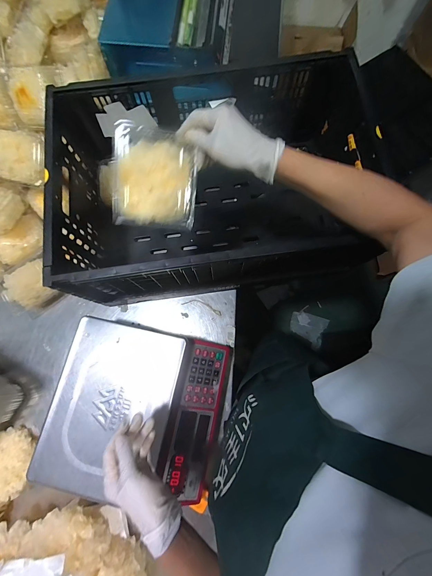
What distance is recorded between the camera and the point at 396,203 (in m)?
0.297

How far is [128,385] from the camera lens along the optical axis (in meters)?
0.469

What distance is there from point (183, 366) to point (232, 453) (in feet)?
0.584

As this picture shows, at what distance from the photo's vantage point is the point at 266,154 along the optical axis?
1.019 ft

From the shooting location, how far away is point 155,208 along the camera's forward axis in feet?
1.185

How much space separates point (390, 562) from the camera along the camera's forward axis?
0.146m

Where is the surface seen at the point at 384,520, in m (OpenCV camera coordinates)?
(0.109, 0.149, 0.161)

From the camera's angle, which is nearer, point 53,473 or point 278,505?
point 278,505

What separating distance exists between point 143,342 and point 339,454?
37.0 centimetres

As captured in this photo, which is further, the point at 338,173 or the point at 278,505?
the point at 338,173

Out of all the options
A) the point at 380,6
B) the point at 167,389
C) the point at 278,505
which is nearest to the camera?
the point at 278,505

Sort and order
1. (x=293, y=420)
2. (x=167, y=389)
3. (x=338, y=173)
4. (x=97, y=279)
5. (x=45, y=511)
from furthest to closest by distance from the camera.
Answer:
(x=45, y=511) > (x=167, y=389) > (x=97, y=279) > (x=338, y=173) > (x=293, y=420)

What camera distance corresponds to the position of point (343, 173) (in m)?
0.312

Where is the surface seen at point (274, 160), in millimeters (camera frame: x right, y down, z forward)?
(72, -159, 311)

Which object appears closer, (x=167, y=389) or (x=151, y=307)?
(x=167, y=389)

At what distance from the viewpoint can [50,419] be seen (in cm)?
45.0

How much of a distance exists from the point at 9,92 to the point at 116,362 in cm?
61.8

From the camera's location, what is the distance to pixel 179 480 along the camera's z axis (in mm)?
468

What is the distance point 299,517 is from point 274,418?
0.095m

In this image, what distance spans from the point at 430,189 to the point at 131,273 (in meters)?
1.401

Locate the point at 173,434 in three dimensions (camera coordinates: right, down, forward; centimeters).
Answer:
(-8.0, 27.5, 47.0)

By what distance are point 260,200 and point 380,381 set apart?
1.733 ft

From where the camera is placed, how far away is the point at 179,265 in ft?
1.321
